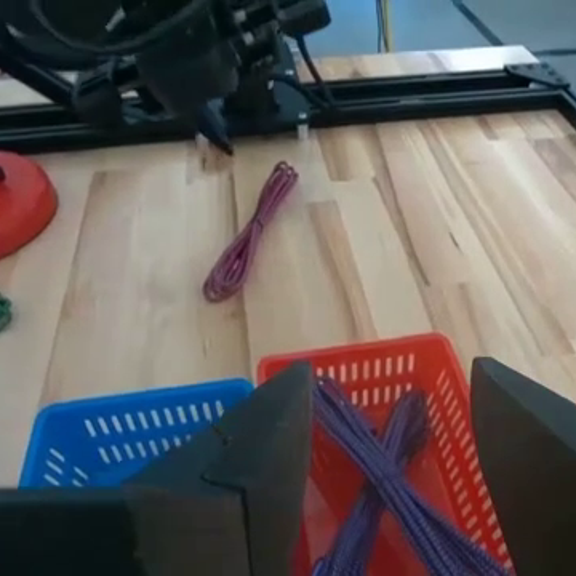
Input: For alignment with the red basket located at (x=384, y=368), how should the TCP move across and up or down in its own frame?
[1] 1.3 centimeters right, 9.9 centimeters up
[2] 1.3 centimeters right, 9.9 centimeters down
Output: 2
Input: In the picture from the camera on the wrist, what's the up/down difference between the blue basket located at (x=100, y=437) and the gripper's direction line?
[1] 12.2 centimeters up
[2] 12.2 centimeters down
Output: 2
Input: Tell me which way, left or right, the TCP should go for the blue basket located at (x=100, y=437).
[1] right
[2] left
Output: 2
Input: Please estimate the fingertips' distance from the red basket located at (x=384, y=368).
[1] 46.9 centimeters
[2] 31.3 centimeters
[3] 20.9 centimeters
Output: 3
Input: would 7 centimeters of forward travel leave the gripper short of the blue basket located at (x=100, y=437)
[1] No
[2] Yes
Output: 2
